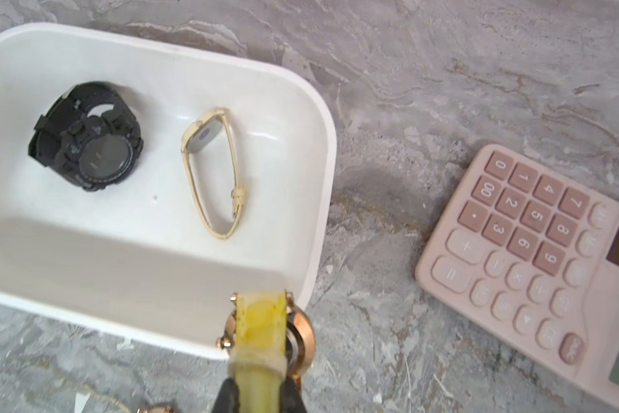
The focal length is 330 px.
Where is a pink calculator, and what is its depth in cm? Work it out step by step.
Position in the image: (598, 286)
Edge pixels: (538, 362), (617, 201)
Span in the image = √((617 - 538)² + (362 - 201)²) = 179 px
Actual span ≈ 12.0 cm
Distance from the camera = focal length × actual span / span in the image = 330 × 12.0 / 179 = 22.1 cm
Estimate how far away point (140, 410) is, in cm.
22.7
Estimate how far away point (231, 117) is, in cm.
25.3
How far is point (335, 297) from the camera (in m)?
0.239
